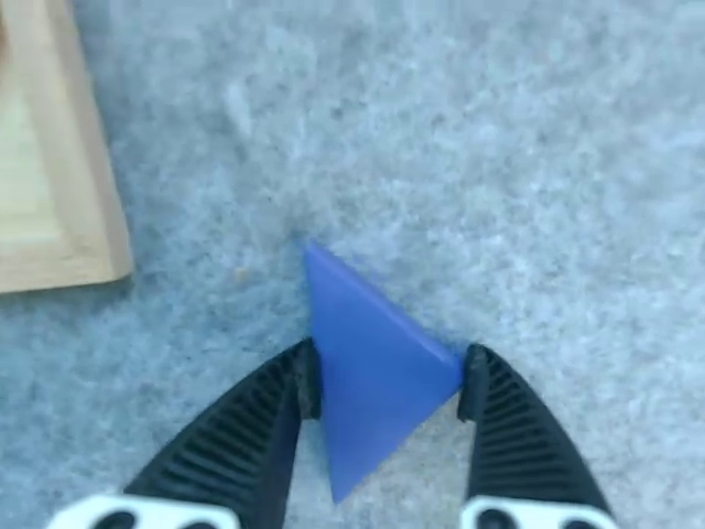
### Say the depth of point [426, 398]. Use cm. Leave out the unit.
11.1

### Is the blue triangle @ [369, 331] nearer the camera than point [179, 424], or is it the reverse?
blue triangle @ [369, 331]

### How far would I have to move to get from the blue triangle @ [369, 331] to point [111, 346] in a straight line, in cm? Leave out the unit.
6.7

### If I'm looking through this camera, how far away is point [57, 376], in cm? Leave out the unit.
12.8

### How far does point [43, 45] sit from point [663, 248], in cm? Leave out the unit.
13.7

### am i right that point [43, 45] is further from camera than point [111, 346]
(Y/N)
N.

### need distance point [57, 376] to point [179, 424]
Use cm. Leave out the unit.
3.3

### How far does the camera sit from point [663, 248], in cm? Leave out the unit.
11.1

